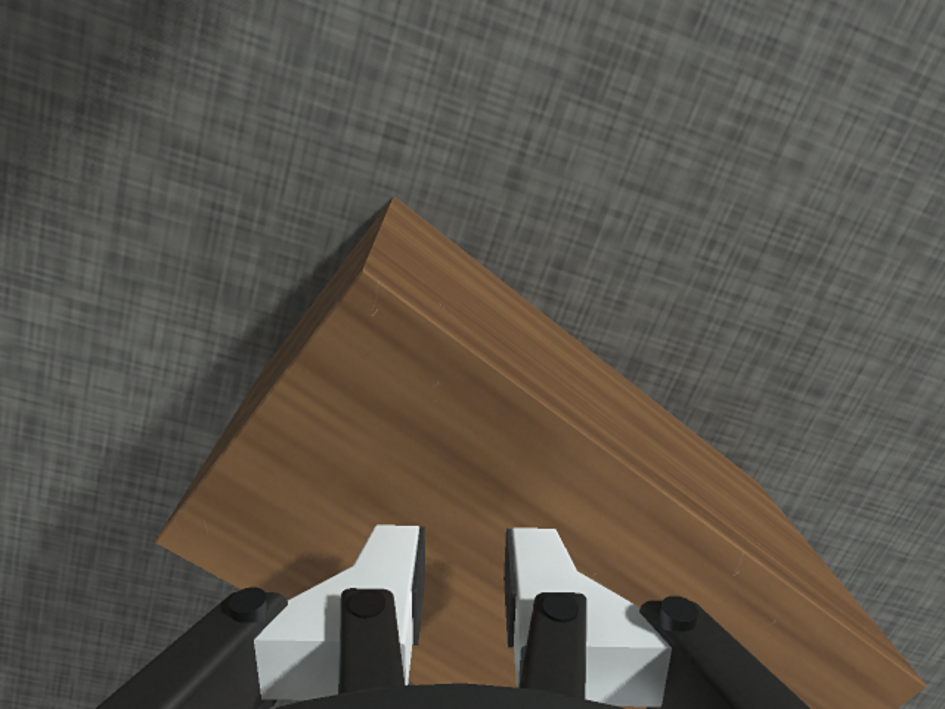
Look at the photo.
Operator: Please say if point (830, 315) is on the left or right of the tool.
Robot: right
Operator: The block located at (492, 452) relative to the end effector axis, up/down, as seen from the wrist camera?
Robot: up by 1.2 centimetres
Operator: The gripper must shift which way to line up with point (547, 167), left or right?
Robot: right
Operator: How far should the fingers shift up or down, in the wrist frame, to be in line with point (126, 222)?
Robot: up by 3.7 centimetres
